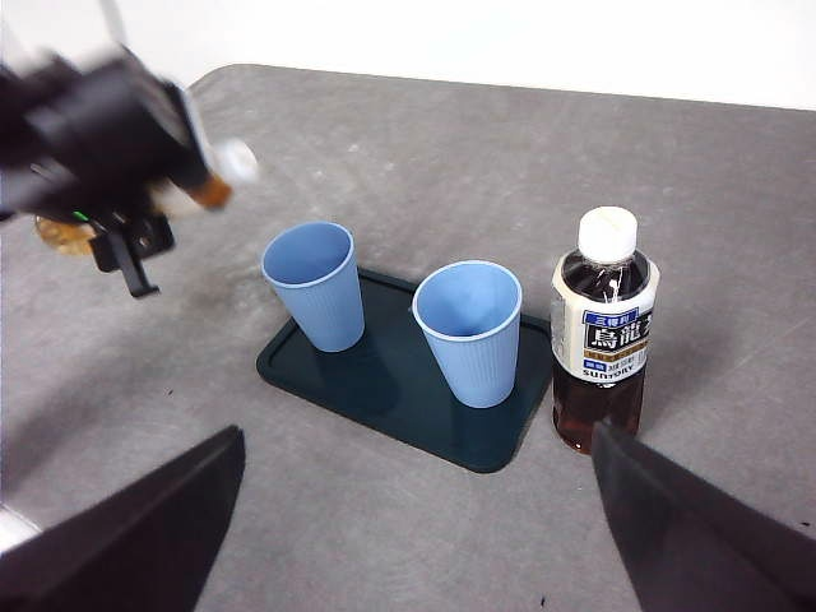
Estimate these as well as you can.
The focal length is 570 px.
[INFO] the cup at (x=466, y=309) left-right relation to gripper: right
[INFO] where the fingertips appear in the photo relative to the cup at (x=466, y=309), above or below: below
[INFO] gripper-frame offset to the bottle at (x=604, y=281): right 10.7 centimetres, then down 3.5 centimetres, then forward 20.9 centimetres
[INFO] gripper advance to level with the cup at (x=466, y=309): 34.6 centimetres
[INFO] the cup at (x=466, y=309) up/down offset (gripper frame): down 10.7 centimetres
